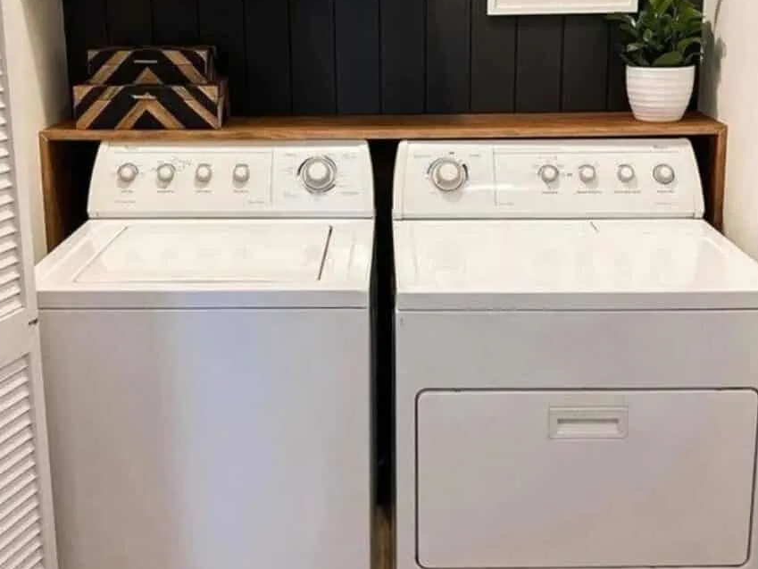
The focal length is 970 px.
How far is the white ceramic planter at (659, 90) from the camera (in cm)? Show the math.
Edge pixels: (625, 84), (694, 84)
Actual span ≈ 16.3 cm
Apparent span = 694 - 625 = 69 px
Distance = focal length * actual span / apparent span = 970 * 16.3 / 69 = 229.1 cm
